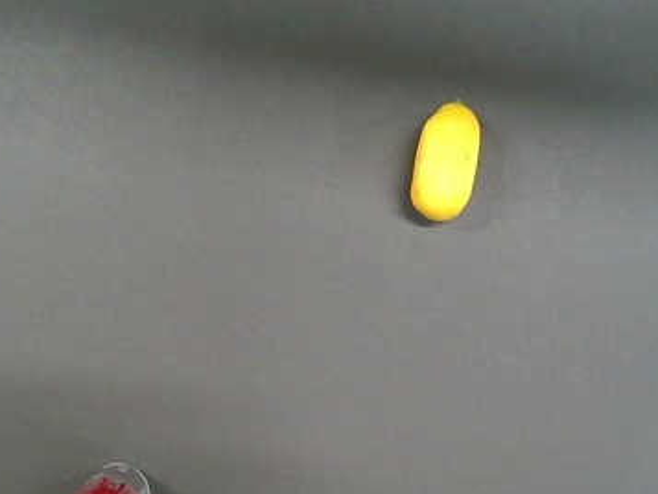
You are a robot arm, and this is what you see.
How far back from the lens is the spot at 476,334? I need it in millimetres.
Around 577 millimetres.
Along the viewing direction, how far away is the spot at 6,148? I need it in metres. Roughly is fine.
The spot at 6,148 sits about 0.57 metres away.
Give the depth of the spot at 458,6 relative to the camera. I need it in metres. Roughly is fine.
The spot at 458,6 sits about 0.56 metres away.
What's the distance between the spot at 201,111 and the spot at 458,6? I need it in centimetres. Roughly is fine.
About 20 centimetres, straight-line.
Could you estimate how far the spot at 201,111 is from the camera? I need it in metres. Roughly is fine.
Estimated at 0.57 metres.
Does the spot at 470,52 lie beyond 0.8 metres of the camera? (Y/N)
N
